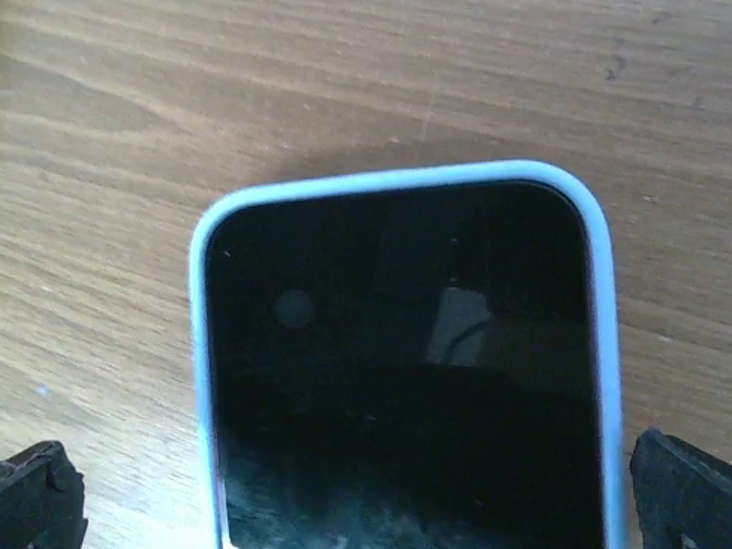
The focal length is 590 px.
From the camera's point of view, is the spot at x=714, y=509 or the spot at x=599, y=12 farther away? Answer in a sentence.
The spot at x=599, y=12 is the more distant one.
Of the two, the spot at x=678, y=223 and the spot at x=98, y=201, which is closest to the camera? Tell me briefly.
The spot at x=678, y=223, it seems.
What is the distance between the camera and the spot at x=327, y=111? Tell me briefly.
Around 117 mm.
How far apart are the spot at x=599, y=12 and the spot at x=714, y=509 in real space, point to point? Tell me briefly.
Just about 81 mm.
